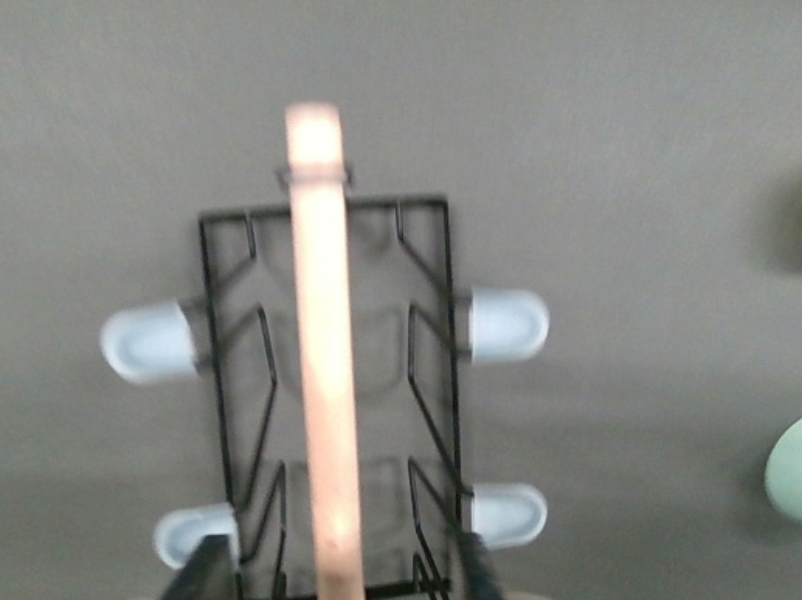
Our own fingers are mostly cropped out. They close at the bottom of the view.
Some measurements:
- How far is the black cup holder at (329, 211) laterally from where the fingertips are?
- 0.4 centimeters to the left
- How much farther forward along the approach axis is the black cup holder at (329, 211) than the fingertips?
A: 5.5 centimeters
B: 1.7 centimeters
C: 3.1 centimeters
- B
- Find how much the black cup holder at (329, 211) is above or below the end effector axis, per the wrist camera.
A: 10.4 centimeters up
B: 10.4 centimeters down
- A
